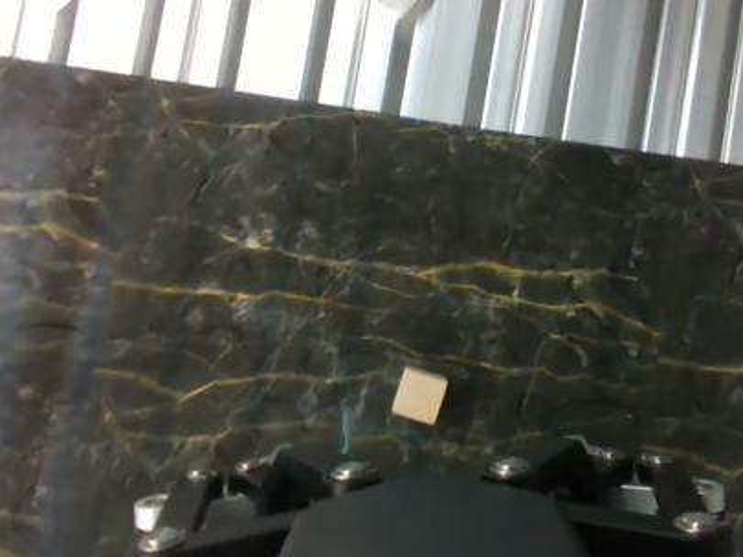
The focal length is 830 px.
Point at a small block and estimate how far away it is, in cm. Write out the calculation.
Pixel: (417, 402)
Edge pixels: (412, 418), (427, 373)
Size in the image = sqrt((427 - 412)^2 + (418 - 373)^2) = 47 px
True size ≈ 2.1 cm
Depth = focal length * true size / size in the image = 830 * 2.1 / 47 = 37.1 cm
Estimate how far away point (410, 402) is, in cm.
37.1
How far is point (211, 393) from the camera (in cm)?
38.4
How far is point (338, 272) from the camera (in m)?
0.39
